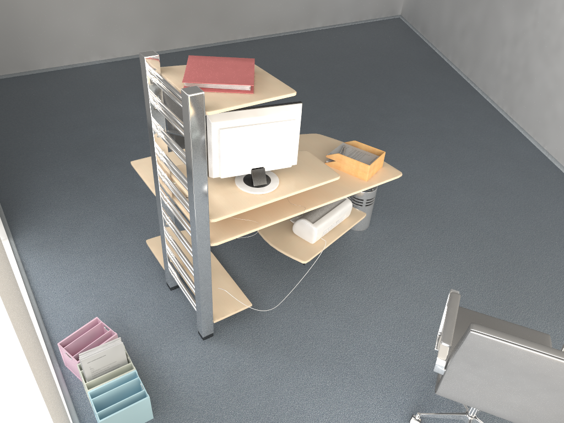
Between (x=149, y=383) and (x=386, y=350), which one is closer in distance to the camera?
(x=149, y=383)

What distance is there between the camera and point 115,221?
375 cm

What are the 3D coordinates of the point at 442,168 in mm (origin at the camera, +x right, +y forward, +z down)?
(1527, 4661, -407)

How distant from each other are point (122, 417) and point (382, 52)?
631cm

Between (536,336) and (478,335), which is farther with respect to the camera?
(536,336)

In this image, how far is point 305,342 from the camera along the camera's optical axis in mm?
2953

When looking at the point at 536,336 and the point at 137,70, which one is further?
the point at 137,70

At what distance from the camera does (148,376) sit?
2704 mm

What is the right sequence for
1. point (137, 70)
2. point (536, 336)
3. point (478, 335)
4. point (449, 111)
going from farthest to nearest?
point (137, 70) > point (449, 111) > point (536, 336) > point (478, 335)

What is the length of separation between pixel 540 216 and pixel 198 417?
10.6 feet

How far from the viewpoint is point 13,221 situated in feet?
12.1

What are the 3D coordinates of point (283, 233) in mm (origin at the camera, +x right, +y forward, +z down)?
(9, 3315, 151)

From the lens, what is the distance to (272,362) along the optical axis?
111 inches

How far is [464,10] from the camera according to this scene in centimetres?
657

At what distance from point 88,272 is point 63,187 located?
1.09m

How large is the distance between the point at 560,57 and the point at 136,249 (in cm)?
436

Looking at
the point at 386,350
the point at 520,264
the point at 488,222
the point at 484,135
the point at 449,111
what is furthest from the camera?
the point at 449,111

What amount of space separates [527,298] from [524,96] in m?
2.89

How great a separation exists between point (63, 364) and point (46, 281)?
0.71m

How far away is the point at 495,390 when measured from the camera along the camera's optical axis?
2.00m

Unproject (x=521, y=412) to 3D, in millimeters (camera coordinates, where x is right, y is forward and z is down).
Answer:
(991, 2018, 829)

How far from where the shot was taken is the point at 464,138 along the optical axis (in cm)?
518

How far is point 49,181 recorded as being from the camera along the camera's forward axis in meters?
4.11
